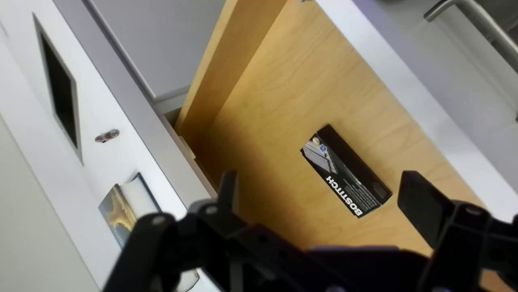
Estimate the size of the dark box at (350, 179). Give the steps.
Physical span ≈ 11.1 cm
Edges: (311, 137), (377, 208)
Span in the image = √((377 − 311)² + (208 − 137)²) = 97 px
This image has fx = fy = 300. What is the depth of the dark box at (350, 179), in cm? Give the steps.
Depth = focal length × physical span ÷ span in the image = 300 × 11.1 ÷ 97 = 34.3 cm
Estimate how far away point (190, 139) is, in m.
0.54
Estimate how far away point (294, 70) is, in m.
0.36
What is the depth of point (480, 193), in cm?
18.7
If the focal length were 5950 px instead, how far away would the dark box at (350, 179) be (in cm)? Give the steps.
Depth = focal length × physical span ÷ span in the image = 5950 × 11.1 ÷ 97 = 680.9 cm
